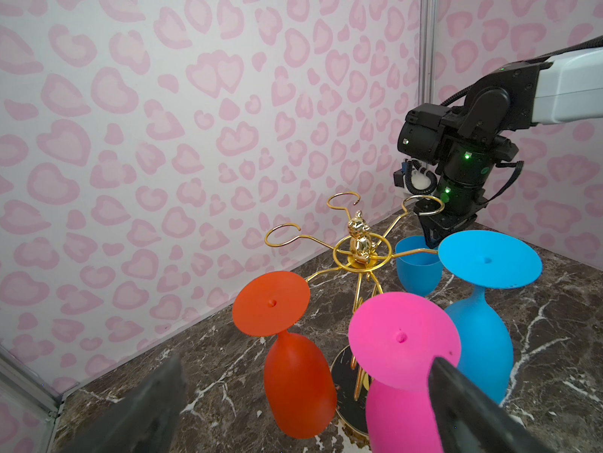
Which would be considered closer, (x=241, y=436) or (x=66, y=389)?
(x=241, y=436)

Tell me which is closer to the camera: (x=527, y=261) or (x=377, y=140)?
(x=527, y=261)

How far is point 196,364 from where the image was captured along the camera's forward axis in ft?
1.86

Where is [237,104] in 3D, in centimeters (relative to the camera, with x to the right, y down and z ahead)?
(-14.5, -25.8, 57.4)

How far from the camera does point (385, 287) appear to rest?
0.62 m

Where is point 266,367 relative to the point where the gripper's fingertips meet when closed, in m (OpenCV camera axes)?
(-0.042, 0.100, 0.194)

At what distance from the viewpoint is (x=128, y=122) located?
495 mm

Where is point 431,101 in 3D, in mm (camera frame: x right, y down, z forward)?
(410, -370, 794)

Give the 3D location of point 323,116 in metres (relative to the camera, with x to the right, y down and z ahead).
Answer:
(0.059, -0.276, 0.680)

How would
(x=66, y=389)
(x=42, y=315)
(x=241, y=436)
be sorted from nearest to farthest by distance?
(x=241, y=436) < (x=42, y=315) < (x=66, y=389)

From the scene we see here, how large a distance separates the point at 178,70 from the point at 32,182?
32.2cm

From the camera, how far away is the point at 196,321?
2.200 ft

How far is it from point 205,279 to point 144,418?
0.65 m

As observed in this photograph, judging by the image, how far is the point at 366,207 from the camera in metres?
0.87

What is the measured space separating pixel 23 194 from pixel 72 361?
36.9 centimetres

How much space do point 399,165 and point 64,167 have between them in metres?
0.87

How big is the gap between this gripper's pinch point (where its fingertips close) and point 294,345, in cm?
19.3

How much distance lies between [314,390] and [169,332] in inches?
20.89

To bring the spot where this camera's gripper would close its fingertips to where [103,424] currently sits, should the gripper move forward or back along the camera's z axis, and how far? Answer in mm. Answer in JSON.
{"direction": "back", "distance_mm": 31}

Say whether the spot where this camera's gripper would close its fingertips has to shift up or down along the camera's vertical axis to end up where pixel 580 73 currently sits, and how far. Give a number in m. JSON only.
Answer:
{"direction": "up", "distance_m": 0.181}

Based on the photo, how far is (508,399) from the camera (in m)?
0.39

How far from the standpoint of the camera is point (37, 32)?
40.5 cm

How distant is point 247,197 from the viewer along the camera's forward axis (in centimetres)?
65.7

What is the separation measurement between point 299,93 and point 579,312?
726 mm

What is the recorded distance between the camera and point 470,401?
7.2 cm

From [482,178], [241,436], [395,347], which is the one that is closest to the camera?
[395,347]
